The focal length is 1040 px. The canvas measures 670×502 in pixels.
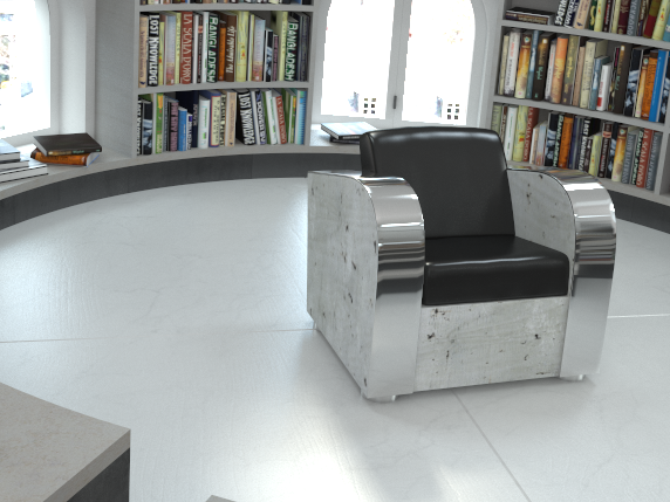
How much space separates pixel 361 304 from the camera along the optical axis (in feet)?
10.5

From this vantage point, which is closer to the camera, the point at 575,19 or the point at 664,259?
the point at 664,259

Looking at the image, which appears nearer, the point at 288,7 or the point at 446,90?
the point at 288,7

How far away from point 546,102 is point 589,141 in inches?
11.5

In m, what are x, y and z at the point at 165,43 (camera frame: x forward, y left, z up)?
(4.91, 0.81, 0.99)

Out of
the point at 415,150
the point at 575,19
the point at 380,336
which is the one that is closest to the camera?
the point at 380,336

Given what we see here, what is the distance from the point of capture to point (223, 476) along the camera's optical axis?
2827mm

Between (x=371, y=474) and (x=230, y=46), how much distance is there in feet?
9.16

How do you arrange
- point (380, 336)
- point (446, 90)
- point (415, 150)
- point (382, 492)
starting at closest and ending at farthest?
1. point (382, 492)
2. point (380, 336)
3. point (415, 150)
4. point (446, 90)

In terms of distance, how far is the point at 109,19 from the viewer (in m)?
4.87

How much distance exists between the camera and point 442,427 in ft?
10.3

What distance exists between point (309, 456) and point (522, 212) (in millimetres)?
1183

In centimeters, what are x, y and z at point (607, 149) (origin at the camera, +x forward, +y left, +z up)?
(514, -136, 51)

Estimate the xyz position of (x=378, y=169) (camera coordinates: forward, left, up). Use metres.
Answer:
(3.51, -0.15, 0.28)

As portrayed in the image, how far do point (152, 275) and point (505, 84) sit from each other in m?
2.18

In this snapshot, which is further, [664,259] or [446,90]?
[446,90]

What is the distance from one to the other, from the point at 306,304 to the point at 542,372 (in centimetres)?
95

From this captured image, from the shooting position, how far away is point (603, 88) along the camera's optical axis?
5045 mm

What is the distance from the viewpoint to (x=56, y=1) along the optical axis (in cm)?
498

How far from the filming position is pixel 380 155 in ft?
11.6

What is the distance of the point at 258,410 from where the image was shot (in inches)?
125

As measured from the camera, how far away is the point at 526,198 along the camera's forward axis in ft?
11.6

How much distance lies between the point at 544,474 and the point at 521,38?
280 centimetres
